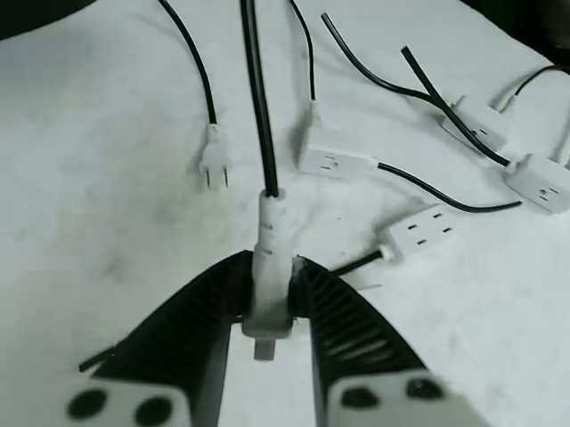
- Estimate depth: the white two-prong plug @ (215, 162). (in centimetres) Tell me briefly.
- The white two-prong plug @ (215, 162) sits 28.8 centimetres from the camera.
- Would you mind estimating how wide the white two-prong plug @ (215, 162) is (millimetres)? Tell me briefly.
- The real-world width of the white two-prong plug @ (215, 162) is close to 19 millimetres.
